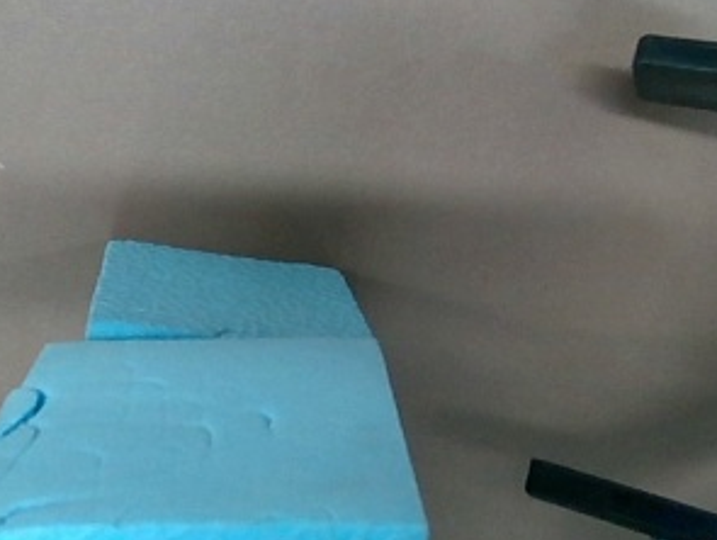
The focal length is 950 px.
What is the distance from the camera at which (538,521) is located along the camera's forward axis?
0.904 ft

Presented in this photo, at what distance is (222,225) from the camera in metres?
0.233

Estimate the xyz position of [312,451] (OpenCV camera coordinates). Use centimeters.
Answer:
(-0.7, 2.6, 13.7)

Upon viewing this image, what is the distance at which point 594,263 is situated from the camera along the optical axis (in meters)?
0.255

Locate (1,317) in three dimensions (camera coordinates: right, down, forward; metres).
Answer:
(-0.089, 0.012, 0.229)

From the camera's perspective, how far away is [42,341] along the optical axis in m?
0.233

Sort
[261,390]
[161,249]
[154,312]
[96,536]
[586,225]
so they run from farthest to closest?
1. [586,225]
2. [161,249]
3. [154,312]
4. [261,390]
5. [96,536]

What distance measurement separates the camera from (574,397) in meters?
0.266

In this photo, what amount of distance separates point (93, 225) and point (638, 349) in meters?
0.149

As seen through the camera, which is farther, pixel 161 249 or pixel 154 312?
pixel 161 249

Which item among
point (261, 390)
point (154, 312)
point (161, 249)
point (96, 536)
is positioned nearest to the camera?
point (96, 536)

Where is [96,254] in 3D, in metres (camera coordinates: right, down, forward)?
(-0.065, -0.004, 0.229)

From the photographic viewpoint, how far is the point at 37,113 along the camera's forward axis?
0.710ft

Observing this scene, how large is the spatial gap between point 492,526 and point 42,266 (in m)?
0.143

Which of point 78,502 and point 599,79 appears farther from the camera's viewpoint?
point 599,79

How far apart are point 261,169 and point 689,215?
0.374ft

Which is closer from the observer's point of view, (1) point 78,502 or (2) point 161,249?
(1) point 78,502

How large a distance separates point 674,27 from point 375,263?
0.096 meters

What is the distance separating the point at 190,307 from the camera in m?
0.195

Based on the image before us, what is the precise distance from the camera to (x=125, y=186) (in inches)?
8.88

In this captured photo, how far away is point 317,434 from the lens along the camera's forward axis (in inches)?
5.59

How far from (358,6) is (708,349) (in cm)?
13.5

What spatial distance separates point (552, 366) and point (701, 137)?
2.80 inches
